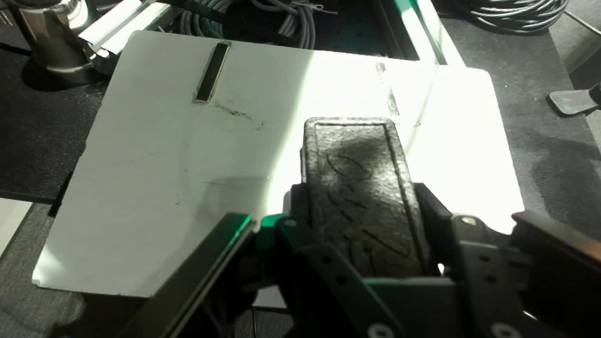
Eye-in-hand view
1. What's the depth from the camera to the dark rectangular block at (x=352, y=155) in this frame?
About 15.9cm.
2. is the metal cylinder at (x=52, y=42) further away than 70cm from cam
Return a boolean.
False
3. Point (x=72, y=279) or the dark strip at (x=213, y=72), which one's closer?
Point (x=72, y=279).
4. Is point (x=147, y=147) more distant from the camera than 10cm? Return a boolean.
True
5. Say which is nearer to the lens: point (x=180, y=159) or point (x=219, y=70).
Point (x=180, y=159).
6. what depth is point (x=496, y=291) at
About 8.4cm.
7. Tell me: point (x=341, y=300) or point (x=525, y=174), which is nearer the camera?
Point (x=341, y=300).
